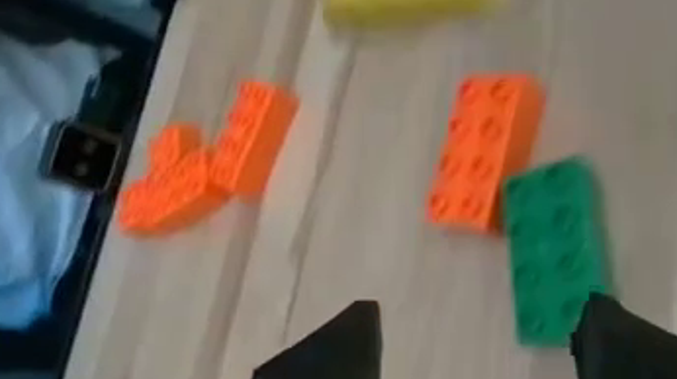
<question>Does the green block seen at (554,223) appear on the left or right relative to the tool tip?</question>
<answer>right</answer>
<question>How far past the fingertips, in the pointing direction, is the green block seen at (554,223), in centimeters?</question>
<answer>11.2 cm</answer>
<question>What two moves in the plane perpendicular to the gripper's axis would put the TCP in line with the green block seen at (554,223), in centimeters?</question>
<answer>3.7 cm to the right, 2.4 cm down</answer>
